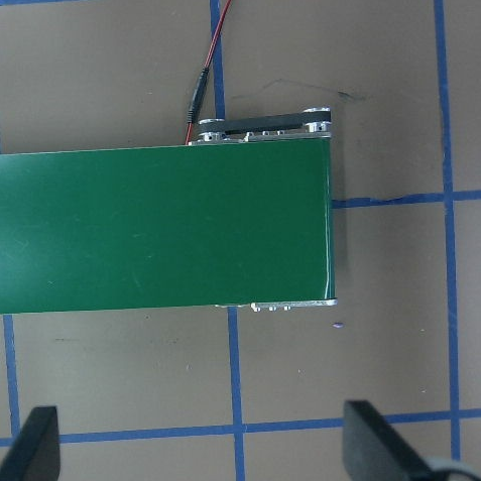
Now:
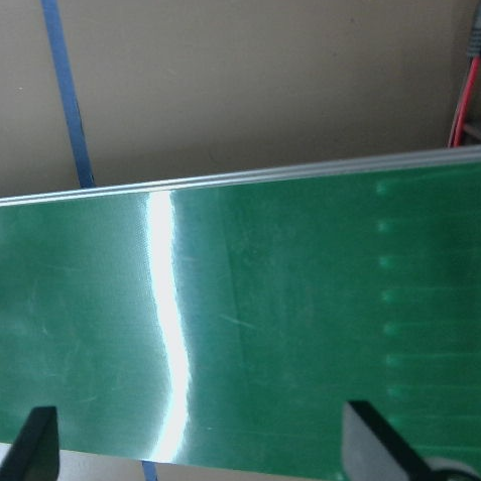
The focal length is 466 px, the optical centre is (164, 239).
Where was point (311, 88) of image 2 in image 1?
[122, 123]
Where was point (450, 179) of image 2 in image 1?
[174, 151]
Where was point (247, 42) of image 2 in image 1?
[91, 98]
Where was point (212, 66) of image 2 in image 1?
[73, 108]
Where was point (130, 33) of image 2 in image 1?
[28, 86]
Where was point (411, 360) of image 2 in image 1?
[164, 238]
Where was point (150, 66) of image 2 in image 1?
[38, 104]
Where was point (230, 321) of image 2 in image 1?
[79, 224]
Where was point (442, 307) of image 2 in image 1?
[175, 210]
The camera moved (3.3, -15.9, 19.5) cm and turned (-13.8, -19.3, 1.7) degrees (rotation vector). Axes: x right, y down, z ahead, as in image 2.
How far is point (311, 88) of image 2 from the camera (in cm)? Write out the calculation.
Same point in image 1: (122, 123)
Lens distortion: small
Without the rotation = (122, 123) rotated by (13.8, 19.3, -1.7) degrees = (280, -14)
Disparity in y = -14 - 88 = -102 px
Pixels from centre = -14 - 239 = -253 px
Depth = (focal length · move down - pixels from centre · move ahead) / disparity = (466 · (-15.9) - (-253) · 19.5) / (-102) = (-7409.4 - (-4933.5)) / (-102) = -2475.9 / (-102) = 24.3 cm
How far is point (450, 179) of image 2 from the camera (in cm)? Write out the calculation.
Same point in image 1: (174, 151)
Lens distortion: small
Without the rotation = (174, 151) rotated by (13.8, 19.3, -1.7) degrees = (342, 12)
Disparity in y = 12 - 179 = -167 px
Pixels from centre = 12 - 239 = -227 px
Depth = (focal length · move down - pixels from centre · move ahead) / disparity = (466 · (-15.9) - (-227) · 19.5) / (-167) = (-7409.4 - (-4426.5)) / (-167) = -2982.9 / (-167) = 17.9 cm
